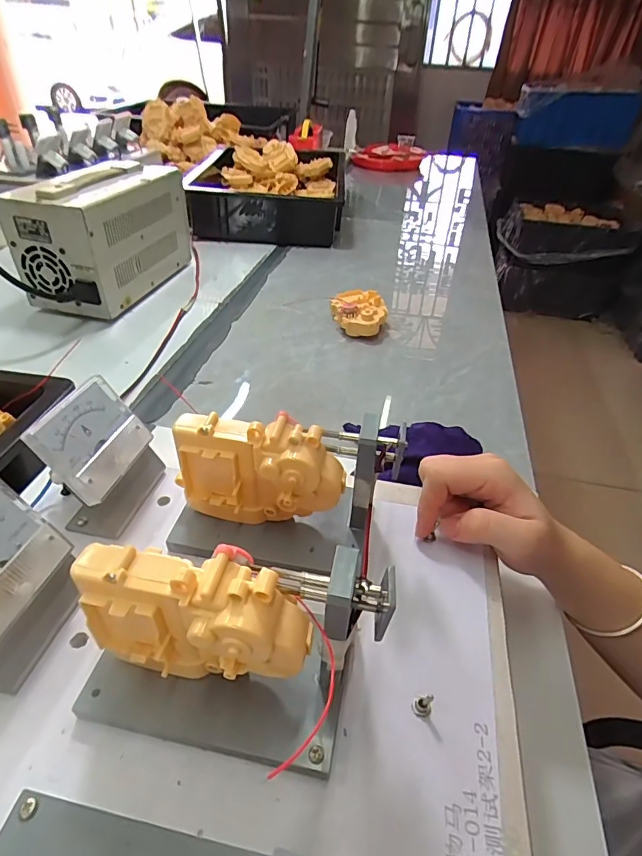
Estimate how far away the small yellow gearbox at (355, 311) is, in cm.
66.7
